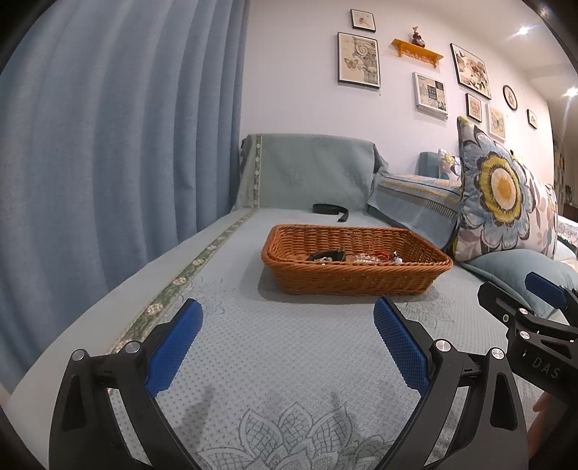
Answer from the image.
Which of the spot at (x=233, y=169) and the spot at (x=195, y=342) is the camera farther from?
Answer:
spot at (x=233, y=169)
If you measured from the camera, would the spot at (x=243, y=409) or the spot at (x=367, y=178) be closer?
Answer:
spot at (x=243, y=409)
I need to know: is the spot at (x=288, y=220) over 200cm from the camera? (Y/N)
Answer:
N
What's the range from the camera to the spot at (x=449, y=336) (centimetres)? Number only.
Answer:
19.9
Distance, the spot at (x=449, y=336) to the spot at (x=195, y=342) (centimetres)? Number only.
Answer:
29.4
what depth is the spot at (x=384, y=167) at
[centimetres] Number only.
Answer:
122.8
